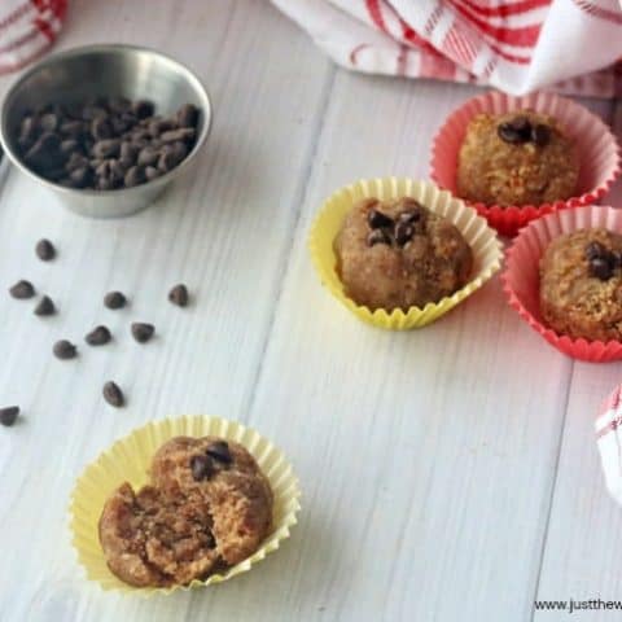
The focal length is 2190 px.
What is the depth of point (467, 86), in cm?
61.9
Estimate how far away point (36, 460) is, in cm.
53.9
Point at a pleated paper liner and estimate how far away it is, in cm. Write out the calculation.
Location: (135, 473)
Edges: (70, 509), (290, 471)
Size in pixels = sqrt((290 - 70)**2 + (509 - 471)**2) = 223 px
Real size ~ 5.4 cm
Depth = focal length * real size / size in pixels = 2190 * 5.4 / 223 = 53.0 cm
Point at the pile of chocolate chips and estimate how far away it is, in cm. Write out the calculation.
Location: (105, 141)
Edges: (18, 145), (196, 138)
Size in pixels = sqrt((196 - 18)**2 + (145 - 138)**2) = 178 px
Real size ~ 4.8 cm
Depth = focal length * real size / size in pixels = 2190 * 4.8 / 178 = 59.1 cm
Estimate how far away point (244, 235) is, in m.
0.585
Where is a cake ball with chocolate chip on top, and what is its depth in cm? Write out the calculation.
Location: (399, 254)
Edges: (334, 244), (472, 266)
Size in pixels = sqrt((472 - 334)**2 + (266 - 244)**2) = 140 px
Real size ~ 3.5 cm
Depth = focal length * real size / size in pixels = 2190 * 3.5 / 140 = 54.8 cm
